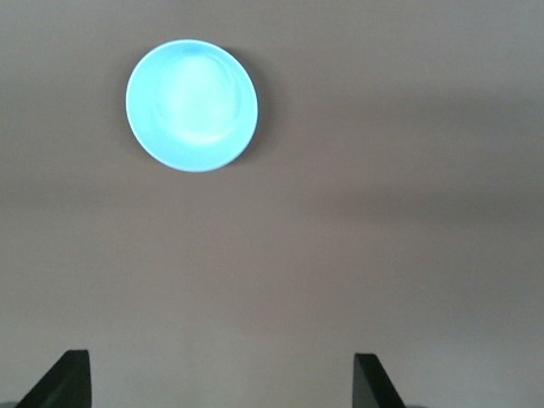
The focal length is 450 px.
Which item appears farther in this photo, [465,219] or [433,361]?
[433,361]

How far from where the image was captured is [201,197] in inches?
19.10

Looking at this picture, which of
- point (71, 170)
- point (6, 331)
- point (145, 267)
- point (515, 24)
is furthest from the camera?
point (6, 331)

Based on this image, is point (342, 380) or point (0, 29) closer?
point (0, 29)

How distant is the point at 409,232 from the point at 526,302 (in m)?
0.173

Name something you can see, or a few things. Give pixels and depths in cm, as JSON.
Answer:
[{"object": "blue bowl", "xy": [191, 104], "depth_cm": 44.3}]

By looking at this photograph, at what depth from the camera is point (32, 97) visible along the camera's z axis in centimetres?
44.2

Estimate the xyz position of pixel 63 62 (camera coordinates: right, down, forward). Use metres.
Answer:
(-0.205, -0.139, 0.428)

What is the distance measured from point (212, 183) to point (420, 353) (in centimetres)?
33.8

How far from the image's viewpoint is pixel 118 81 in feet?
1.430

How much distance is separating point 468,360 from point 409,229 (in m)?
0.207

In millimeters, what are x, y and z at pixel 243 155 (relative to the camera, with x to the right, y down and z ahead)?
(-30, -51, 466)

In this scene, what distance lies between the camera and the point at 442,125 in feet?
1.486

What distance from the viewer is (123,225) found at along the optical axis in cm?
49.9

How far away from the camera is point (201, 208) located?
0.490 m

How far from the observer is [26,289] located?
1.751 feet

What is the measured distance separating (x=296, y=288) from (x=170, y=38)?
306 millimetres

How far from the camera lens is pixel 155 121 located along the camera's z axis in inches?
17.23
